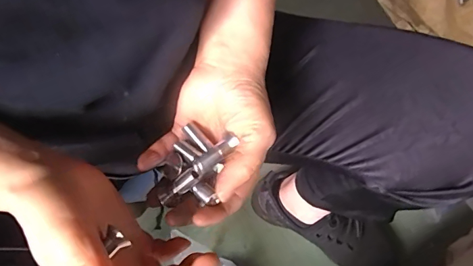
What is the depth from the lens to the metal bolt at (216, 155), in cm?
28.4
